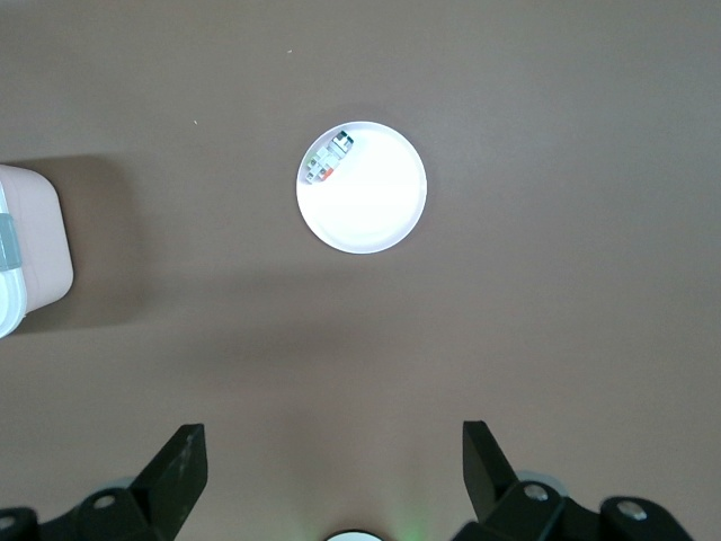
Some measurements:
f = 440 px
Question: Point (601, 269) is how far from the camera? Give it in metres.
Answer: 0.647

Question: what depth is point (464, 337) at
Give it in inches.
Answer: 26.3

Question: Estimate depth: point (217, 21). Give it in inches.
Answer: 23.7

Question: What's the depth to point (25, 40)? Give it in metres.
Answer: 0.610

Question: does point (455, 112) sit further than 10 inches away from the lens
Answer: Yes.

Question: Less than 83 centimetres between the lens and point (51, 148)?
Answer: Yes.

